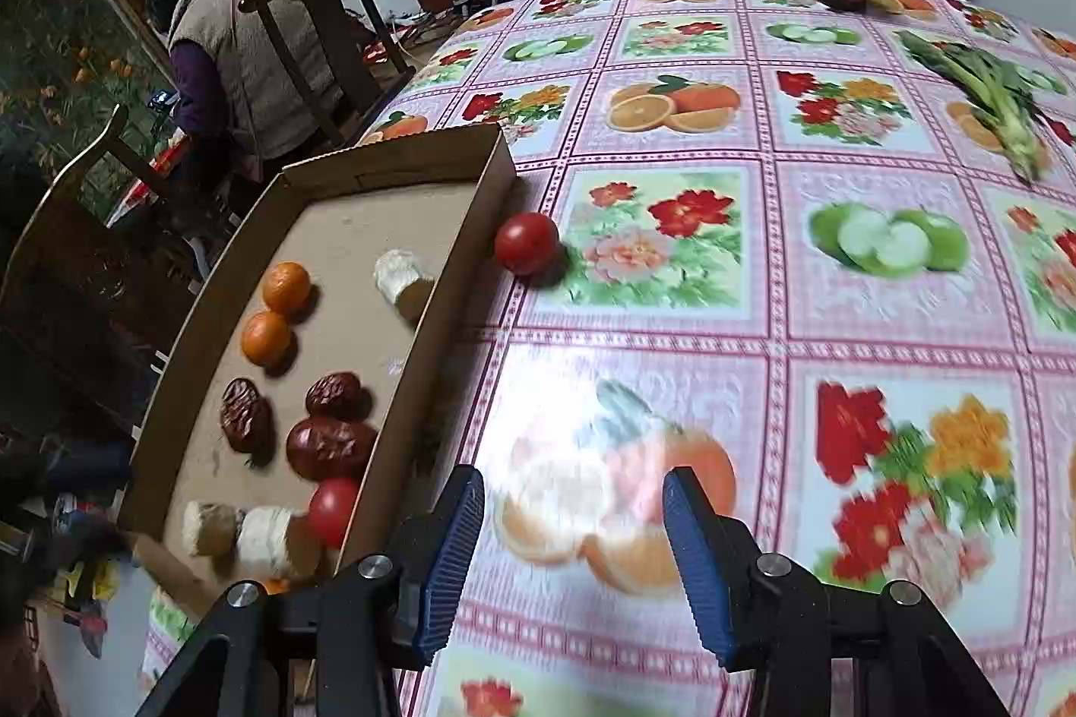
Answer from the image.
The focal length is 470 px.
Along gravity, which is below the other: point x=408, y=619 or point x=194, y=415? Point x=194, y=415.
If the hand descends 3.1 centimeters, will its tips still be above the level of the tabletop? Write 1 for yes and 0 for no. 1.
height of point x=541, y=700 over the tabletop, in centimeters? 0.0 centimeters.
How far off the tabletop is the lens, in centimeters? 17.0 centimeters.
